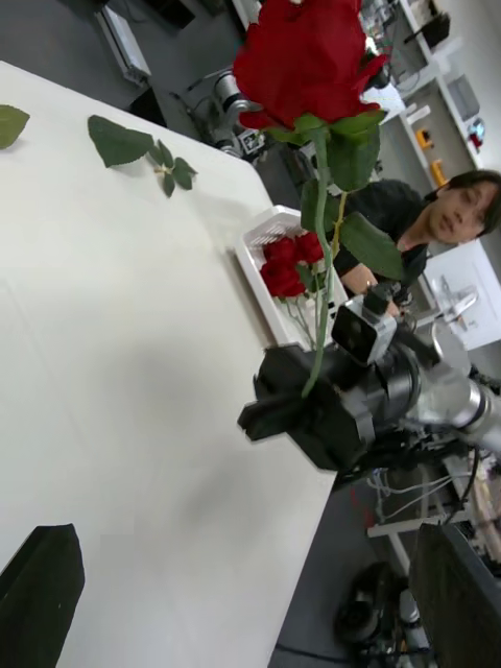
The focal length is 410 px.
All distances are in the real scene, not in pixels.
1. The spot at pixel (157, 200) and the spot at pixel (28, 433): distance? No need to be exact.
about 16 inches
2. Looking at this photo, would you say the spot at pixel (382, 486) is nearer to the camera than the spot at pixel (205, 496)?
no
3. The spot at pixel (372, 545) or the spot at pixel (28, 433), which one's closer?
the spot at pixel (28, 433)
4. If you stretched a string from the spot at pixel (372, 545) straight to the spot at pixel (382, 486), how long would it be? No need to be exact.
about 23 inches
5. What's the length of the vector from the spot at pixel (222, 21) to the spot at pixel (205, 496)? No need to be exact.
about 245 inches
6. what's the gap in depth from the spot at pixel (157, 200) to the spot at pixel (222, 21)
No need to be exact.
about 177 inches
7. Distance of the spot at pixel (278, 516) from the lens? No need to be exact.
about 22 inches
